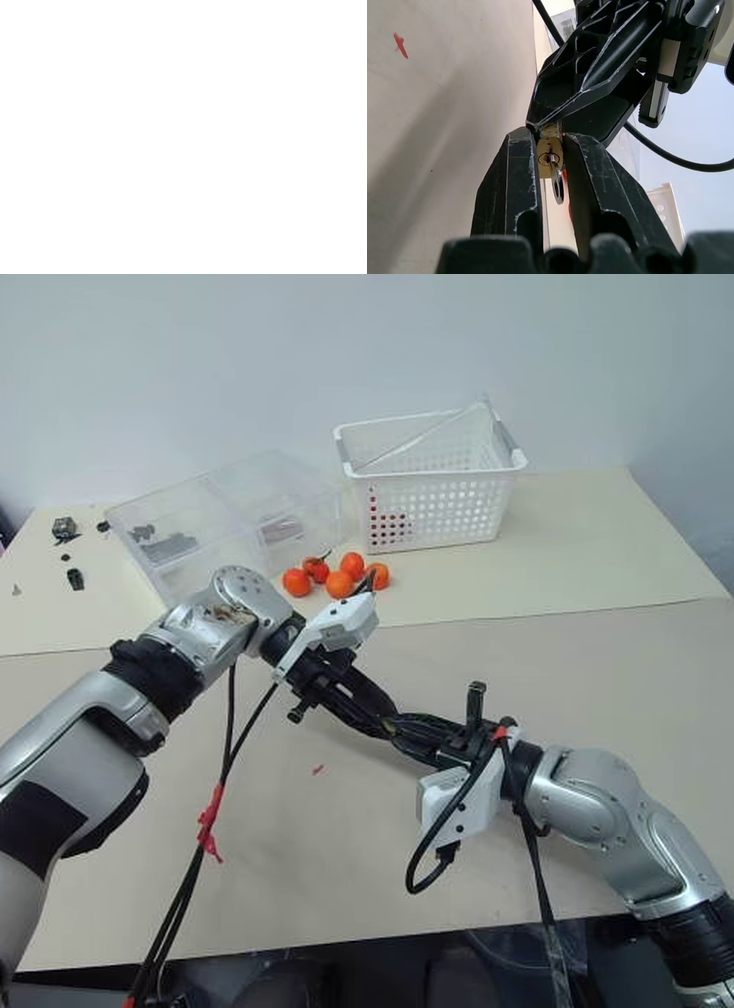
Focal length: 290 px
| the small silvery key at (558, 186) camera depth (centimetres) | 10 |
| the spot at (668, 87) z-depth (centimetres) | 14 |
| distance camera to the spot at (373, 48) (centimetres) | 14 |
| lens-to-spot at (405, 68) distance (centimetres) | 17 |
| straight-line distance the small silvery key at (558, 186) to the spot at (373, 48) (centimetres) | 12 |
| camera-nearest of the spot at (660, 105) and the spot at (484, 112) | spot at (660, 105) |
| the spot at (418, 69) camera depth (centimetres) | 18 |
| distance between the spot at (668, 87) and the spot at (418, 69) (centimetres) | 14 |
